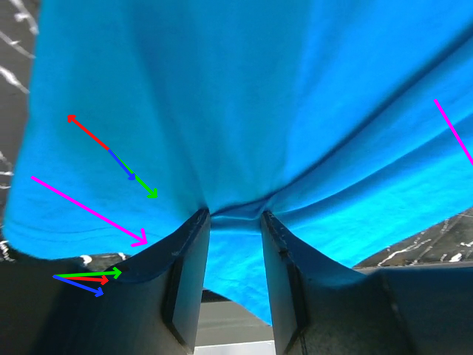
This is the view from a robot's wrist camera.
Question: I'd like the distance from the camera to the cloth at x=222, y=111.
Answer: The distance from the camera to the cloth at x=222, y=111 is 0.105 m.

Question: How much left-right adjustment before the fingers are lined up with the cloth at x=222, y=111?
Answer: To line the gripper up with the cloth at x=222, y=111, it needs to move 0.004 m left.

